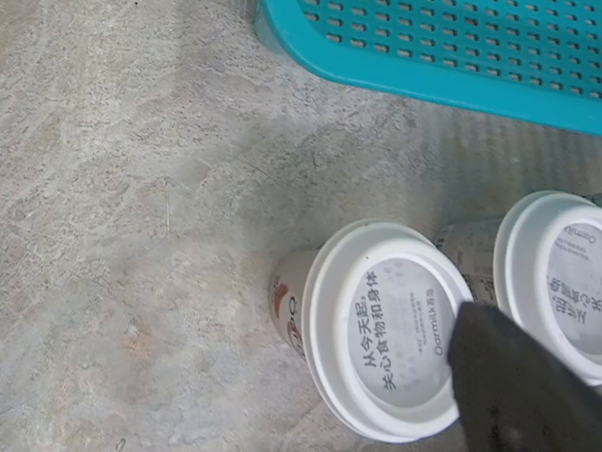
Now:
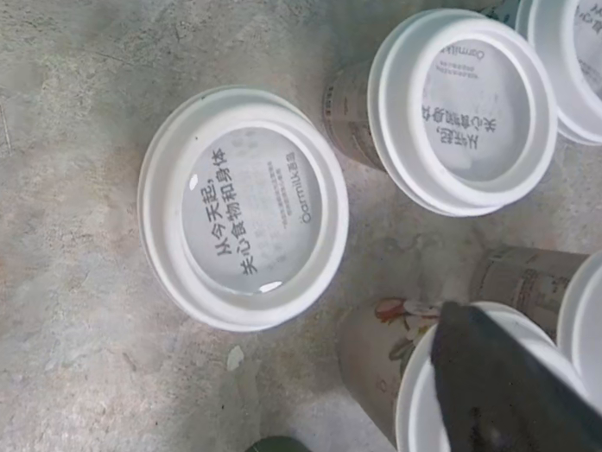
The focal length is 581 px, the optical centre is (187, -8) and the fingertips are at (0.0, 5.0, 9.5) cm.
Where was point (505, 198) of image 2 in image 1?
out of view
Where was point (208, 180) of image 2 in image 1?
[361, 296]
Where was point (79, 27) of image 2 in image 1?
[237, 138]
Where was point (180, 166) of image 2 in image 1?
[351, 279]
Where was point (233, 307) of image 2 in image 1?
[383, 414]
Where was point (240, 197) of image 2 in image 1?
[386, 318]
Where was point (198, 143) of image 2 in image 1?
[366, 262]
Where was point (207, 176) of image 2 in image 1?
[361, 293]
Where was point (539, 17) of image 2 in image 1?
out of view
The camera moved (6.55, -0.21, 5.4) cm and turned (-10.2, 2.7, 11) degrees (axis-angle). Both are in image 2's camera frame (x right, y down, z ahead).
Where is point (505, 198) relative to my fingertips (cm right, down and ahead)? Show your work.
Match in image 1: out of view, so can't triangulate
Depth by eye ~ 20.2 cm
Right of the camera ~ 11.1 cm
Down from the camera ~ 6.7 cm
Offset = (right, down, depth) - fingertips = (11.1, 6.7, 20.2) - (0.0, 5.0, 9.5) = (11.1, 1.7, 10.7) cm
Between the fingers? no
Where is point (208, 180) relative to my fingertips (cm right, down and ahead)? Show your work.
Match in image 1: (361, 296)
Lens distortion: small
Corrected for the turn = (361, 296) rotated by (10.2, -2.7, -11) degrees = (362, 140)
Disparity in x = 362 - 208 = 154 px
Pixels from centre = 362 - 187 = 175 px
Depth = (focal length * move right - pixels from centre * move ahead) / disparity = (581 * 6.55 - 175 * 5.4) / 154 = (3805.55 - 945) / 154 = 2860.55 / 154 = 18.6 cm
Right of the camera ~ 0.7 cm
Down from the camera ~ 5.6 cm
Offset = (right, down, depth) - fingertips = (0.7, 5.6, 18.6) - (0.0, 5.0, 9.5) = (0.7, 0.6, 9.1) cm
Between the fingers? no
